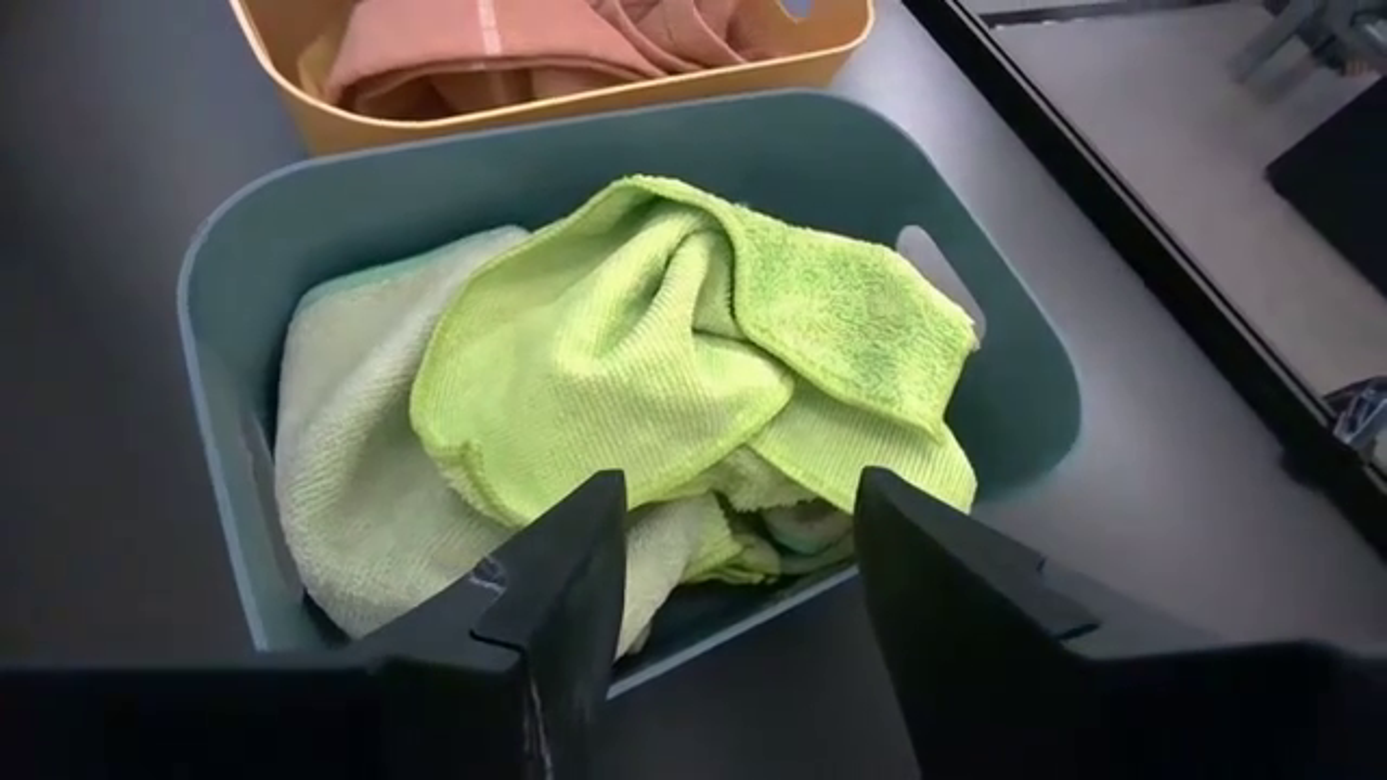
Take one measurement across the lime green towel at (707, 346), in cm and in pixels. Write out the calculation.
Actual size ≈ 17.2 cm
Edge pixels: (426, 356), (974, 337)
Apparent size = √((974 − 426)² + (356 − 337)²) = 548 px
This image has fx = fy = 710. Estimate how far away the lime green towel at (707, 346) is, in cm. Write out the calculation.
Depth = focal length × actual size ÷ apparent size = 710 × 17.2 ÷ 548 = 22.3 cm
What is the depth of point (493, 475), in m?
0.200
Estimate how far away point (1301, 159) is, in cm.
236.4
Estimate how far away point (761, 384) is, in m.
0.215
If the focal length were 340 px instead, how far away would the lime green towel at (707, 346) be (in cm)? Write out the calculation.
Depth = focal length × actual size ÷ apparent size = 340 × 17.2 ÷ 548 = 10.7 cm
